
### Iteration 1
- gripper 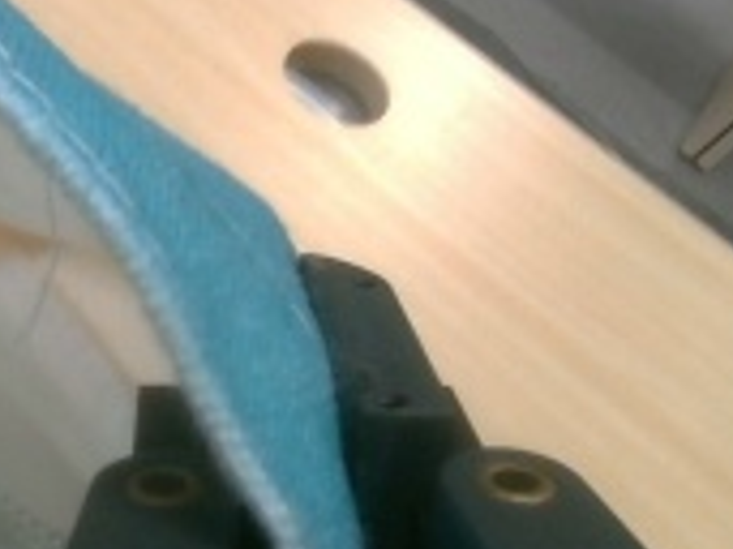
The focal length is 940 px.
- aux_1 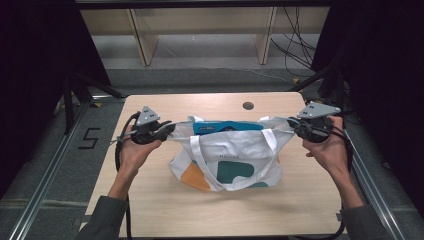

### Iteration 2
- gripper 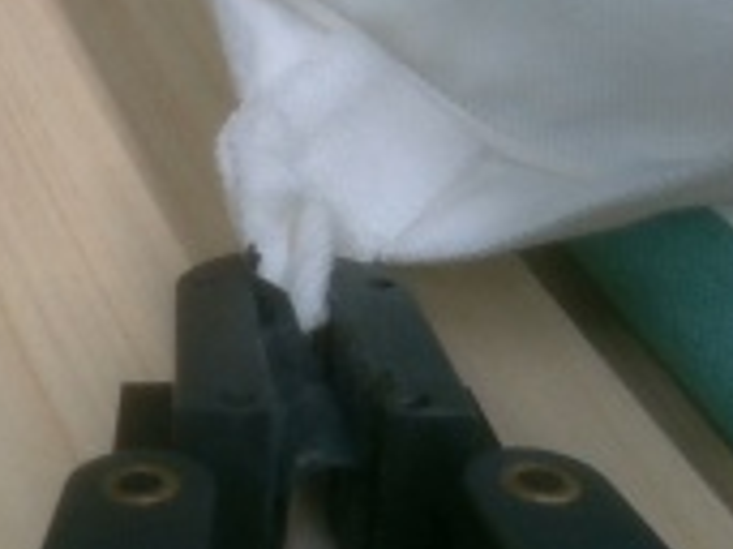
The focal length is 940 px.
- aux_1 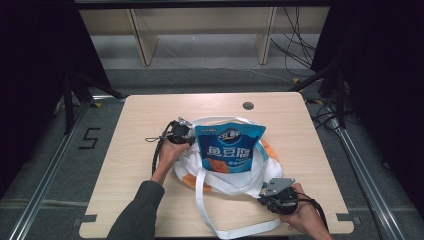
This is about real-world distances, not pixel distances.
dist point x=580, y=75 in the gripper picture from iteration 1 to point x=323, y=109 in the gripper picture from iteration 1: 1.478 metres
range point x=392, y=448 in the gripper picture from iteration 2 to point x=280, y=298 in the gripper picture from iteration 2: 0.027 metres
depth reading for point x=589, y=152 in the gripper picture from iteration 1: 0.468 metres
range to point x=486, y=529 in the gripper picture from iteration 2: 0.068 metres
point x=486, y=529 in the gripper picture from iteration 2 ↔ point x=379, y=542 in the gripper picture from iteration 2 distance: 0.014 metres
